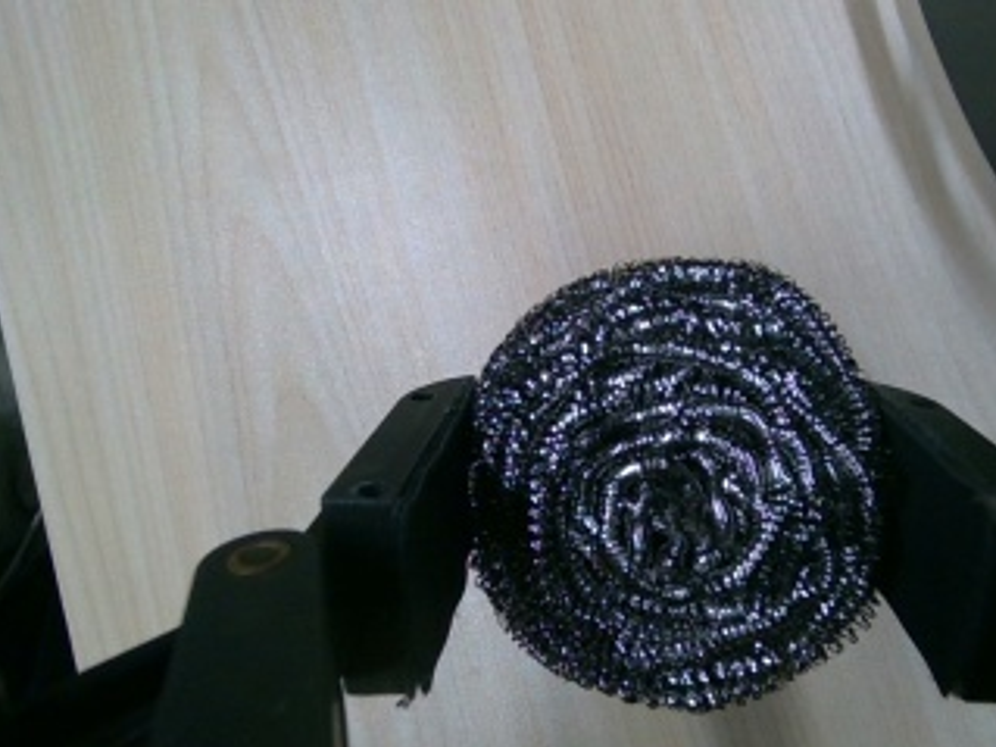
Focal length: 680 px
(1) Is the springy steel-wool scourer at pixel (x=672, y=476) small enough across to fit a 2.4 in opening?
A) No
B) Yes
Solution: B
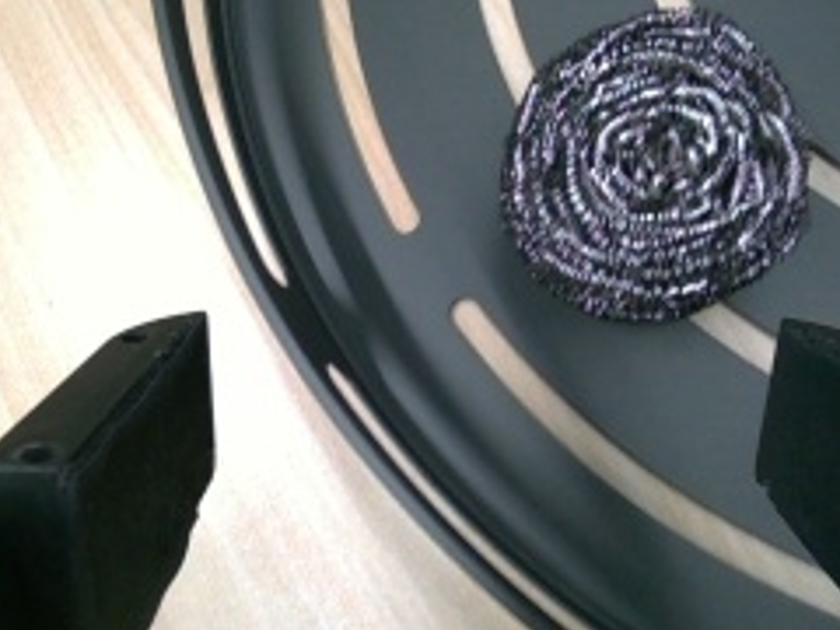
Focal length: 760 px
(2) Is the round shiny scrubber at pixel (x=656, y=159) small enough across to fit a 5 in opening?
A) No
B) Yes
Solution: B
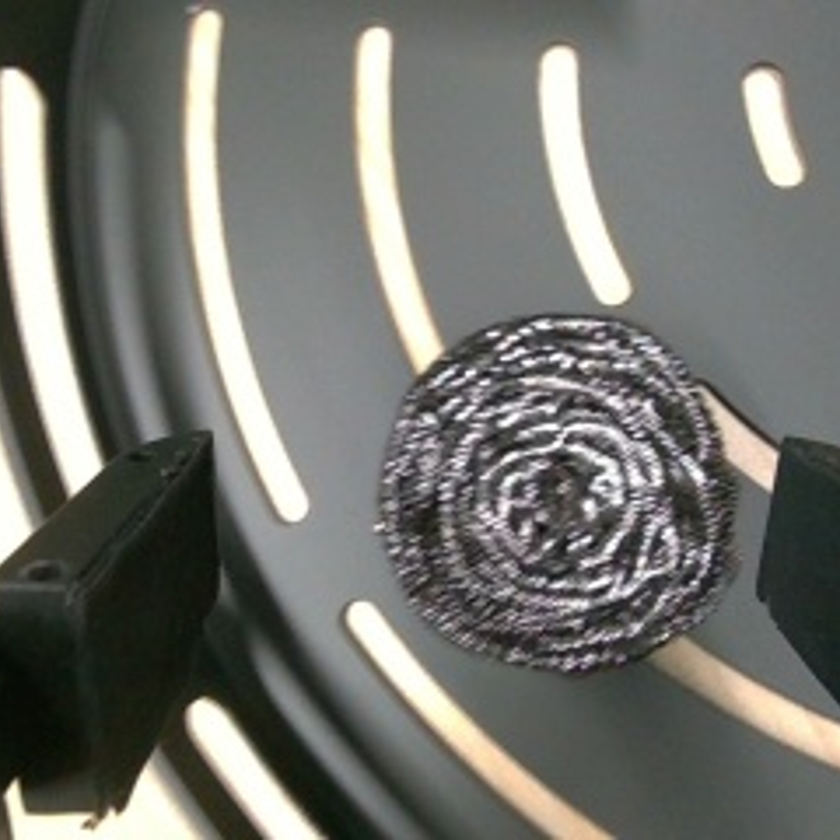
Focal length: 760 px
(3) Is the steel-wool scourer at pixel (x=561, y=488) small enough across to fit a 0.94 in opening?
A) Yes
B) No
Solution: B
